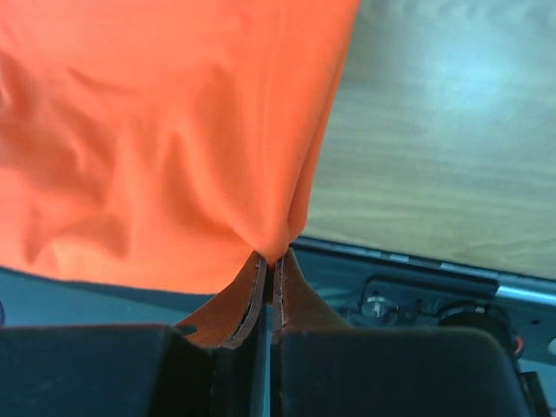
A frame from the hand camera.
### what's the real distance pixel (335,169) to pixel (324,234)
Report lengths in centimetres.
Straight line: 6.5cm.

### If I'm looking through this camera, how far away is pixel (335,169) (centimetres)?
29.2cm from the camera.

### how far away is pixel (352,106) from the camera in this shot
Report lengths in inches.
10.2in or so.

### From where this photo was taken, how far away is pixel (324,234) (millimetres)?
Around 331mm.

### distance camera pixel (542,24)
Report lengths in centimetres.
Pixel (542,24) sits about 20.7cm away.

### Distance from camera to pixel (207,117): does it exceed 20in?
no

